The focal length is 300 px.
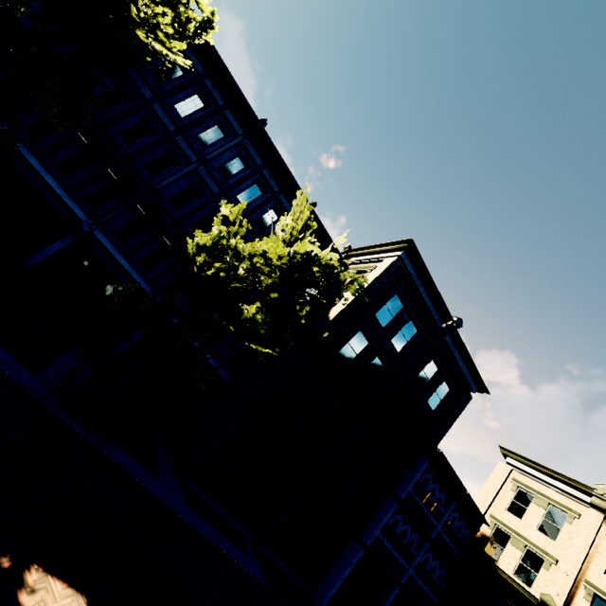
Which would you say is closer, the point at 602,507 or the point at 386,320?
the point at 386,320

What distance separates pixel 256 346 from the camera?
31.1ft

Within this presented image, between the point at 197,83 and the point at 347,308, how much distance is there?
13473 millimetres

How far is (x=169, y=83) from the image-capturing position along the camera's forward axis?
1467cm

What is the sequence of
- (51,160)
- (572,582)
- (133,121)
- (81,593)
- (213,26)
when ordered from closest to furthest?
(81,593)
(213,26)
(51,160)
(133,121)
(572,582)

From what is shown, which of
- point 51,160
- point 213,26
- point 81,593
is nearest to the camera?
point 81,593

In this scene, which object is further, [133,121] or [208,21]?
[133,121]

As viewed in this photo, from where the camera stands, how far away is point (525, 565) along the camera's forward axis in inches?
693

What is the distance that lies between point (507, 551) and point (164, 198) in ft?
92.3

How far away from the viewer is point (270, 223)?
683 inches

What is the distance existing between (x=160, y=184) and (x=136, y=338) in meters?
7.52

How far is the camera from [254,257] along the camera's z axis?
341 inches

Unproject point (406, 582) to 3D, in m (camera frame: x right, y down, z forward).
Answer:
(5.84, 15.76, 17.06)

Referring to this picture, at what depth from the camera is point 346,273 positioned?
34.6 feet

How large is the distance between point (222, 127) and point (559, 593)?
3014 cm

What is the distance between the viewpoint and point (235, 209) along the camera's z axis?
353 inches

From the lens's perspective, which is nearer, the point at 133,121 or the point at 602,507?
the point at 133,121

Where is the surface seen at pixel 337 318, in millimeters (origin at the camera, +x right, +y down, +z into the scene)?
(1649, 746, 14461)

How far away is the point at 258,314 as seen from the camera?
10.2 m

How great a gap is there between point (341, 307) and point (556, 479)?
18993 millimetres

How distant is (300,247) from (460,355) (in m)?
14.1

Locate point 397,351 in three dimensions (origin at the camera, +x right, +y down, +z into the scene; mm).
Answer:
(5160, 2671, 16594)

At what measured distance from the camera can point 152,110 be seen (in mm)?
14289
